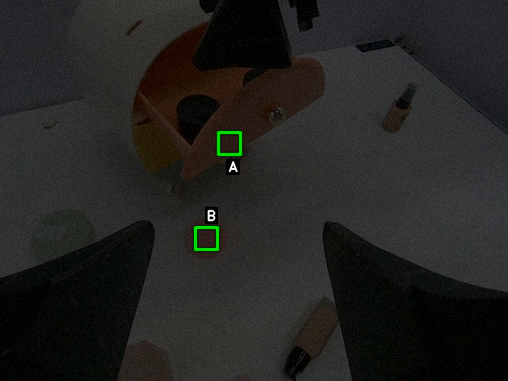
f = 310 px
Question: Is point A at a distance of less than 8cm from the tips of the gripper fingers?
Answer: No

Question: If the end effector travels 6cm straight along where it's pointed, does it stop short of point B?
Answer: Yes

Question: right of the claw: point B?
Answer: No

